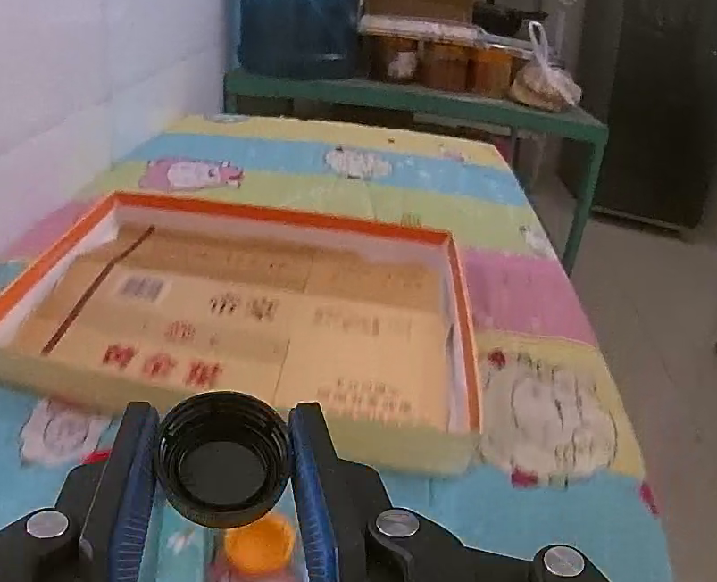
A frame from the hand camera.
which one closer to camera, the spot at (167, 287) or the spot at (634, 120)?
Answer: the spot at (167, 287)
Distance of the spot at (688, 286) from camera < 1 m? Write 1 for yes and 0 for no.
Answer: 0
From the camera's point of view, is the spot at (686, 110) or the spot at (637, 323) farther away?
Answer: the spot at (686, 110)
